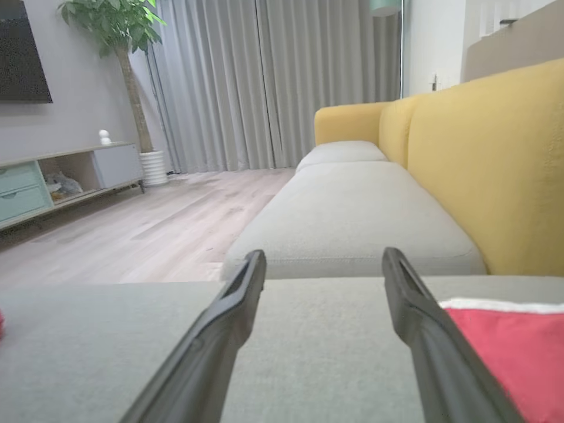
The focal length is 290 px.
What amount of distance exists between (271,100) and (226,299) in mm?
3724

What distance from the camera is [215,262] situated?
54.44 inches

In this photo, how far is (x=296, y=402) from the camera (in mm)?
222

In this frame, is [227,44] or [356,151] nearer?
[356,151]

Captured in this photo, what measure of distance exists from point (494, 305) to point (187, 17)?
413.9cm

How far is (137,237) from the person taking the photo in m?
1.84

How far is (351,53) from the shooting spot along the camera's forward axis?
323.8 cm

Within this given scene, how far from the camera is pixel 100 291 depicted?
48.0 centimetres

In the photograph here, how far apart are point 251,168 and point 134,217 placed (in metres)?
1.83

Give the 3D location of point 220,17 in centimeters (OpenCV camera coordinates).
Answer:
(-66.8, -212.4, 342.9)

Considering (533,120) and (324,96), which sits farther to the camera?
(324,96)

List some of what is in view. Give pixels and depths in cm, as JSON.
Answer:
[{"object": "low cabinet", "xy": [32, 183], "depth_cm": 205.1}, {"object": "potted plant", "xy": [114, 23], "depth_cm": 290.8}]

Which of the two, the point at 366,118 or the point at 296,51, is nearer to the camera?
the point at 366,118

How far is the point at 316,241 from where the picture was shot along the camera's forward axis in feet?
2.01

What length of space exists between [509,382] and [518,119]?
0.49 meters

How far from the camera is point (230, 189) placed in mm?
2849

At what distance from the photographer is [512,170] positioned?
1.572 ft

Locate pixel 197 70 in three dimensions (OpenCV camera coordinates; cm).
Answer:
(-97.3, -163.9, 364.7)
